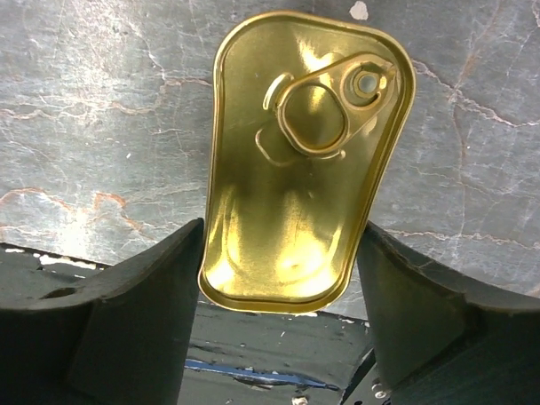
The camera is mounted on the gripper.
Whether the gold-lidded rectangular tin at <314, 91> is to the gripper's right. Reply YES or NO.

YES

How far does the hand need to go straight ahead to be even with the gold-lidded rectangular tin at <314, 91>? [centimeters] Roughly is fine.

1

